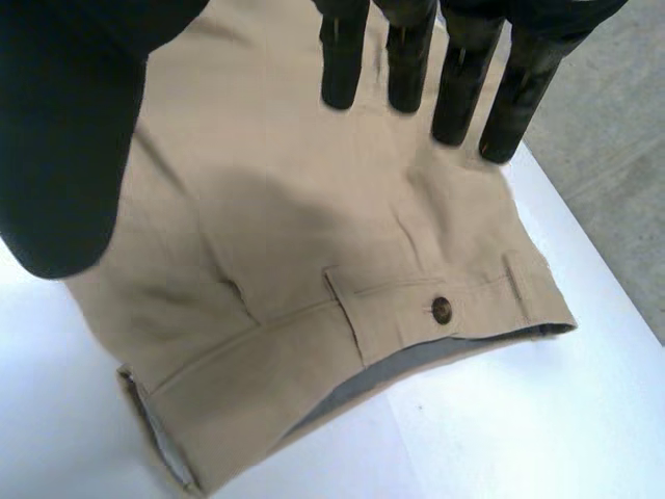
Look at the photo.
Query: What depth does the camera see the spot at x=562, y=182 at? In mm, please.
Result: I'd estimate 666mm.
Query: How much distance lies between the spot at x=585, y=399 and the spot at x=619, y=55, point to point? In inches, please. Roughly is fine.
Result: It comes to 20in.
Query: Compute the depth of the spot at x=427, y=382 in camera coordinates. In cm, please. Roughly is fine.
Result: Depth: 32cm.
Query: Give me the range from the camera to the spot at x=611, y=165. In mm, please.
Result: Maybe 614mm.
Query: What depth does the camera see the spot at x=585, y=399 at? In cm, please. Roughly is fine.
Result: 41cm from the camera.
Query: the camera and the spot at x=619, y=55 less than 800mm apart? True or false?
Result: true
